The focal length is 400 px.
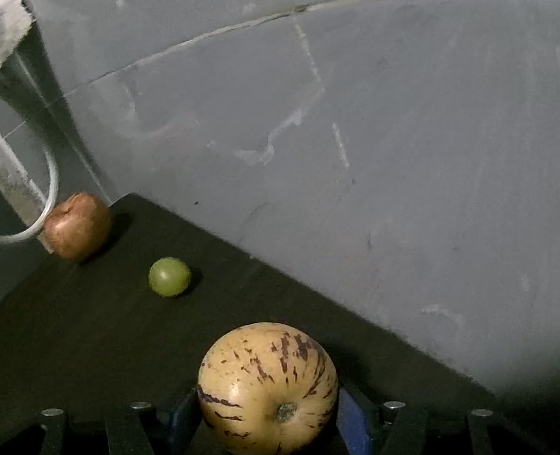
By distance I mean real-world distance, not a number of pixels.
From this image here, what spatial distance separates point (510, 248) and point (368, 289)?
8.8 cm

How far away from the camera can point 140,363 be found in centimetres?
22.4

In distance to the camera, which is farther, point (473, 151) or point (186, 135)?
point (186, 135)

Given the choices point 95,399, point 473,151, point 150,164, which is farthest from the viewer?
point 150,164

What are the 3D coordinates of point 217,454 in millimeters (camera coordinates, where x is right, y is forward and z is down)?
(-28, 160, 102)

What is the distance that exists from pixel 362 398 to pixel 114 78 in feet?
0.863

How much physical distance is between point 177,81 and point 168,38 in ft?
0.091

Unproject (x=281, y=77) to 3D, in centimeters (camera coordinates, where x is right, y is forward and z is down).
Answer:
(0.1, 13.6, -5.3)

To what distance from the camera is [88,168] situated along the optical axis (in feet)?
2.069

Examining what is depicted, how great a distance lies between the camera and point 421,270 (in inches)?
5.67

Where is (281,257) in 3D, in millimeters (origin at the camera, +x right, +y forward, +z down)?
(1, 241, 18)

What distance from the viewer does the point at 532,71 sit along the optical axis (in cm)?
6.9

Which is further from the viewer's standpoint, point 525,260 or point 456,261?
point 456,261

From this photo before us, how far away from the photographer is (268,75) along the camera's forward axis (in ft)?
0.461

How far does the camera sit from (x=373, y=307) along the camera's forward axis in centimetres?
19.0

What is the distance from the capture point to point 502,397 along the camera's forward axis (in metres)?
0.141

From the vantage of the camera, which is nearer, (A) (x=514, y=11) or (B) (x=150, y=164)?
(A) (x=514, y=11)

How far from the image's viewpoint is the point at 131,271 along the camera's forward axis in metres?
0.312

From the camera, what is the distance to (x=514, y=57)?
71 mm

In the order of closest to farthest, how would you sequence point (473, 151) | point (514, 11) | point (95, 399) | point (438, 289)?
point (514, 11), point (473, 151), point (438, 289), point (95, 399)

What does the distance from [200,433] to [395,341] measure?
103mm

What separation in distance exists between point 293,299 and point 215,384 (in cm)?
10.8

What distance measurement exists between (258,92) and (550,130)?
0.107 metres
